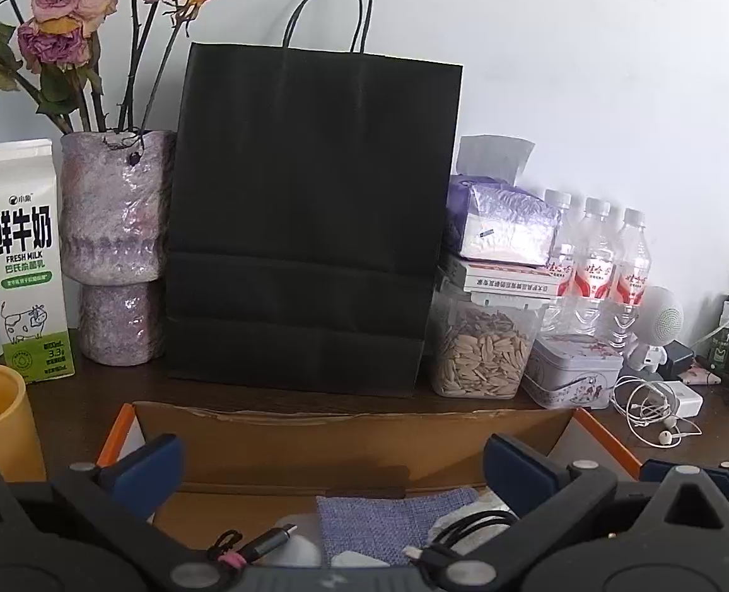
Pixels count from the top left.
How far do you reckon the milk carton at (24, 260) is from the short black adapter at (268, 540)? Best guess: 33.6 cm.
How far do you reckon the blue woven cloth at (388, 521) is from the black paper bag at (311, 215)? Best guess: 27.8 cm.
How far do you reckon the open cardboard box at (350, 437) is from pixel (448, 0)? Best guess: 47.8 cm.
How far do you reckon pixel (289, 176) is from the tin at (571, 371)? Best guess: 34.7 cm.
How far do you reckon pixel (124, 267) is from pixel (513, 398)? Best guess: 42.3 cm.
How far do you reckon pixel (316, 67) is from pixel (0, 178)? Best guess: 30.4 cm.
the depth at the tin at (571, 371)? 46.5 cm.
